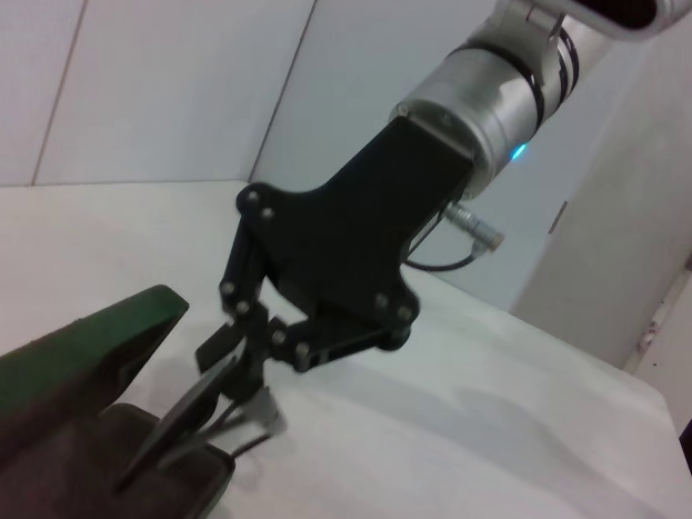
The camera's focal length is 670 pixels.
Range to the point at column 462, row 467? Round it. Tell me briefly.
Approximately 43 cm.

Range to the point at column 66, row 75? Round it. Tell me briefly.
Approximately 55 cm.

Range to the raised lid seen at column 79, row 349? Round it. Tell me briefly.
Approximately 22 cm.

Range to the point at column 484, row 411? Round it. Tell me briefly.
Approximately 53 cm.

Range to the point at column 89, row 60? Round it. Tell me briefly.
Approximately 56 cm.

